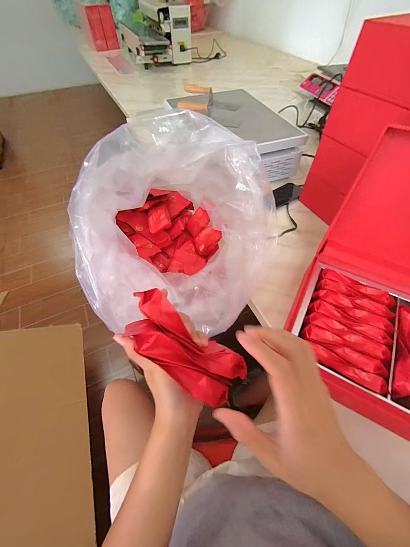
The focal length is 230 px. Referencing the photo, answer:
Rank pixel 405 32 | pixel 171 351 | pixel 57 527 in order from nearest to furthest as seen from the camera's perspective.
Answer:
pixel 171 351, pixel 405 32, pixel 57 527

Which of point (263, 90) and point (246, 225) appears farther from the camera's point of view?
point (263, 90)

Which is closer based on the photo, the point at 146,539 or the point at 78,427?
the point at 146,539

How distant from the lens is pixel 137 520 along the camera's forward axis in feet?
0.78

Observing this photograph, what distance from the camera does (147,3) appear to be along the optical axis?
4.944ft

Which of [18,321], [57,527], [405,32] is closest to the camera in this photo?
[405,32]

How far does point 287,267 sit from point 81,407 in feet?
2.22

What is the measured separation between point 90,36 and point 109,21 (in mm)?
185

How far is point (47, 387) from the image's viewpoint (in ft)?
2.08

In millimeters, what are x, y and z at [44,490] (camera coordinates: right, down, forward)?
(-358, 486, 512)

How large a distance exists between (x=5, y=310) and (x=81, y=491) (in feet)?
3.56

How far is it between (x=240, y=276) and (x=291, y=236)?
0.25m

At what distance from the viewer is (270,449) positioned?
0.589ft

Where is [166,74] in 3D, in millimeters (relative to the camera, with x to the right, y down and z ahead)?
(-261, -1334, 1533)

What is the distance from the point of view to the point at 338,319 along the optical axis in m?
0.41

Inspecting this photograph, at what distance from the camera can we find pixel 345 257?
472 mm

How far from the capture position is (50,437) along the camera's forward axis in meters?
0.56

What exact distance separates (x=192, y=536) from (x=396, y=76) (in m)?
0.79

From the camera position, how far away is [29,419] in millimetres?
568

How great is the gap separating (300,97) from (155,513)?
1707mm

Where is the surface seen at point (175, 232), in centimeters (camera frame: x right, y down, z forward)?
(-7.9, -10.9, 60.7)

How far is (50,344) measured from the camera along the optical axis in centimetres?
70.0

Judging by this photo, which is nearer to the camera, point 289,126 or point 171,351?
point 171,351
